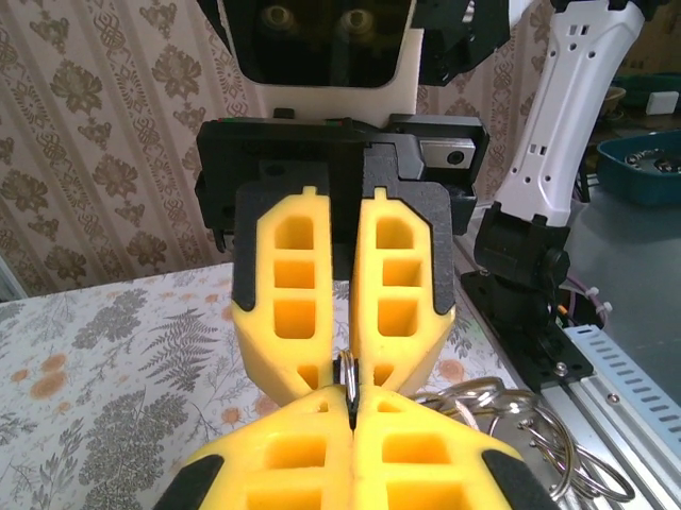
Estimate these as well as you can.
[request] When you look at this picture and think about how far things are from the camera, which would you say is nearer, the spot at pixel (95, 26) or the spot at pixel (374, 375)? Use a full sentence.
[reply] Of the spot at pixel (95, 26) and the spot at pixel (374, 375), nearest the camera position is the spot at pixel (374, 375).
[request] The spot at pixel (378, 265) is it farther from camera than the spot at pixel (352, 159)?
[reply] no
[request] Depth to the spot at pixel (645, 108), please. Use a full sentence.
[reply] Looking through the camera, the spot at pixel (645, 108) is about 115.3 centimetres away.
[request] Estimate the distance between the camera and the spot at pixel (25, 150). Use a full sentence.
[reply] Relative to the camera, the spot at pixel (25, 150) sits at a depth of 61.1 centimetres.
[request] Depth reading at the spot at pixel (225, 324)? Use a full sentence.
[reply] In this image, the depth of the spot at pixel (225, 324) is roughly 56.3 centimetres.
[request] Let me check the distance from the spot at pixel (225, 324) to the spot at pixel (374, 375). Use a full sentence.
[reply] distance from the spot at pixel (225, 324) to the spot at pixel (374, 375) is roughly 49.4 centimetres
